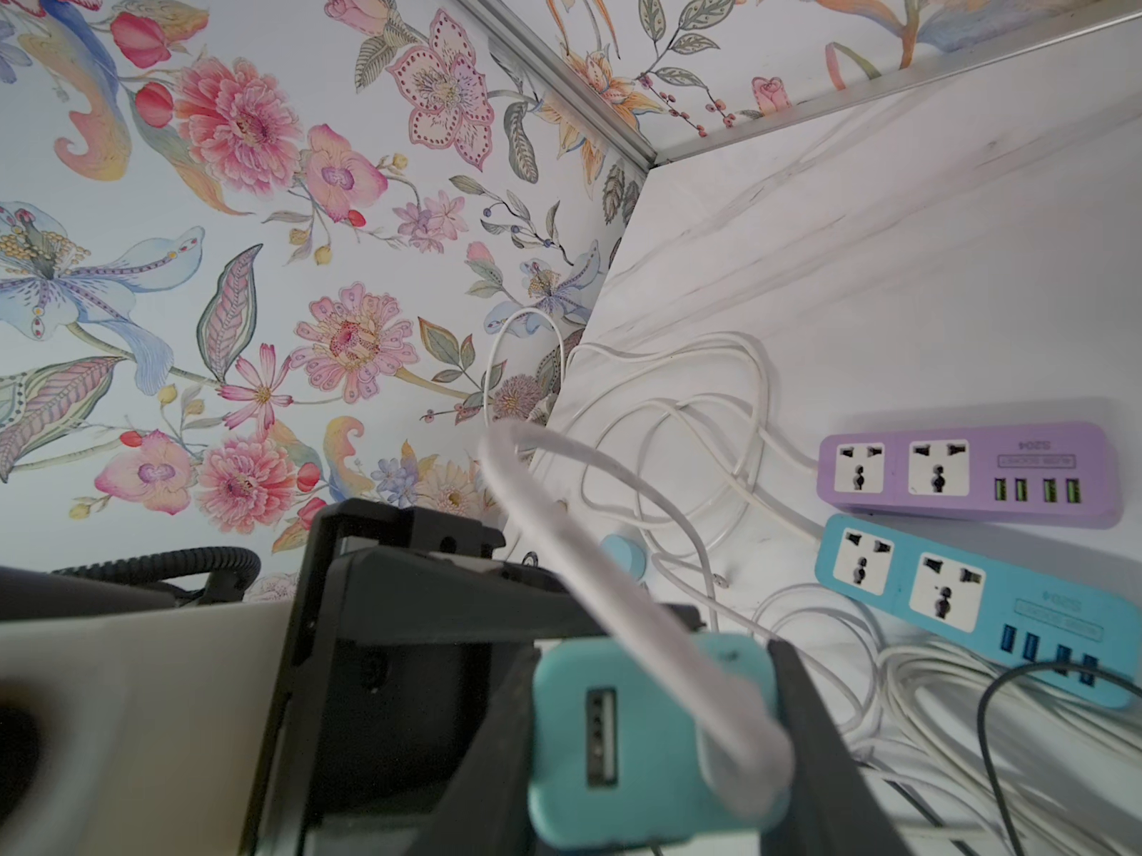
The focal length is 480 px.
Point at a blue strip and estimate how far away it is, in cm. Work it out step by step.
Location: (983, 608)
Opposite edges: (966, 646), (1001, 562)
Size in pixels = √((1001 − 966)² + (646 − 562)²) = 91 px
Actual size ≈ 4.8 cm
Depth = focal length × actual size ÷ size in pixels = 480 × 4.8 ÷ 91 = 25.3 cm
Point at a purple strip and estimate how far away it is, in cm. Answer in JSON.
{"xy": [968, 474], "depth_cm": 29.0}
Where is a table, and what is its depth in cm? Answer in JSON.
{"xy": [999, 260], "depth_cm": 34.4}
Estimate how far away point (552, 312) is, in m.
0.811
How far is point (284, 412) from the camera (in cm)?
62.6
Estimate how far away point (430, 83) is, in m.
0.644
